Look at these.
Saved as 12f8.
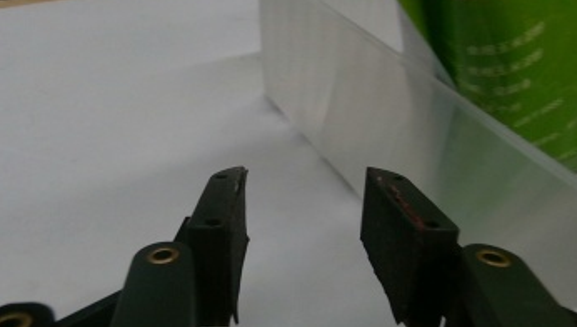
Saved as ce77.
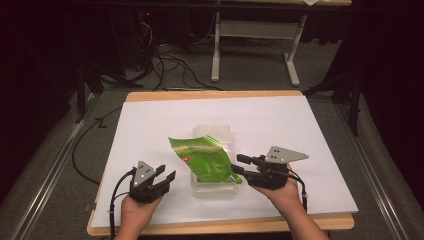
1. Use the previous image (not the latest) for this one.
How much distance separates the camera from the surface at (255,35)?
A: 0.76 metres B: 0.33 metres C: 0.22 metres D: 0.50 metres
B
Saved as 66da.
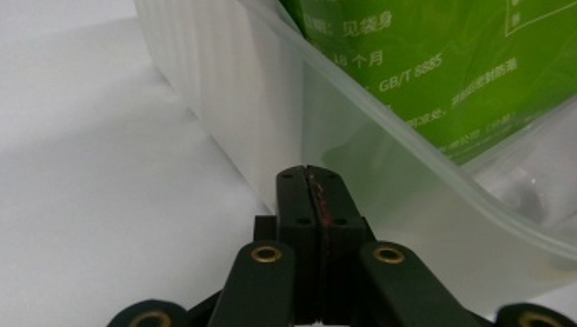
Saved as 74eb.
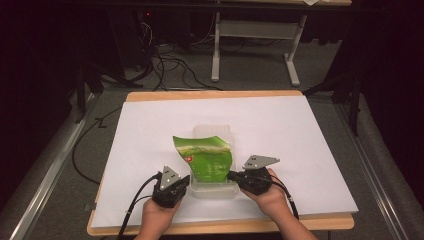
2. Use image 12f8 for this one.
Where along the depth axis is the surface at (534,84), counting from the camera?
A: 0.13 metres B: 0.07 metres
A
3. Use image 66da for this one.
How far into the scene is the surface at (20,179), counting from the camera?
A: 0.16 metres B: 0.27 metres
A
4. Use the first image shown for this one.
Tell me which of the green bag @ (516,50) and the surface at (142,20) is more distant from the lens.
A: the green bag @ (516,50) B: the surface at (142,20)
B
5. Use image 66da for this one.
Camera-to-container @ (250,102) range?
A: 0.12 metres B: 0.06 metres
A
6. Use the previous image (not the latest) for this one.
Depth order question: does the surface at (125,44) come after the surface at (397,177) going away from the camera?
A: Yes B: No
A
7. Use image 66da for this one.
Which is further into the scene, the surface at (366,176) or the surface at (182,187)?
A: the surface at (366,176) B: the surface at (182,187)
B
